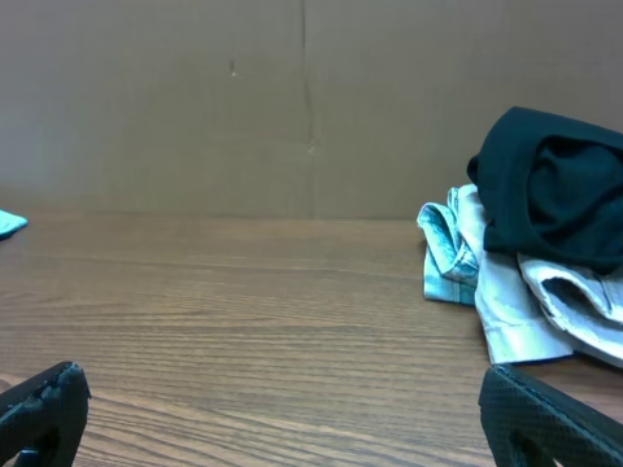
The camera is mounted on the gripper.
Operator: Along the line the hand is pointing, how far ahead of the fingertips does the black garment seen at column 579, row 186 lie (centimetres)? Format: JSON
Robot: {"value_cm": 24.4}
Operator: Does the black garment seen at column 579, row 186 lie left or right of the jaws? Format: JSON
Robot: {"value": "right"}
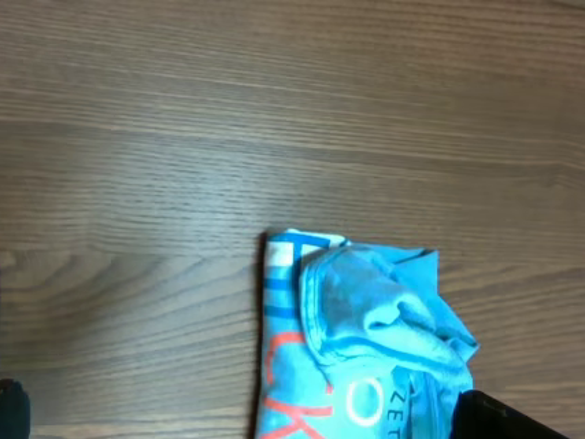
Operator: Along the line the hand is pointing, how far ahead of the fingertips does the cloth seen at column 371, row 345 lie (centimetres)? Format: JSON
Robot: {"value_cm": 18.0}
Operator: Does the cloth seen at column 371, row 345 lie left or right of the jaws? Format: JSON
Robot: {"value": "right"}
